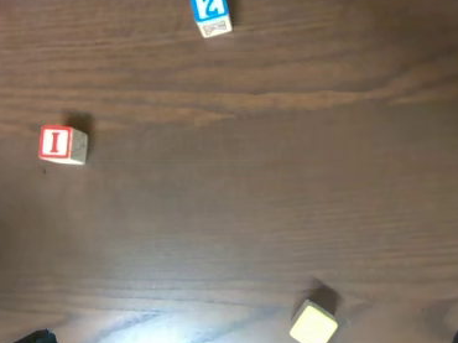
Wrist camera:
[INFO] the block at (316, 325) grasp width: 3.4 centimeters
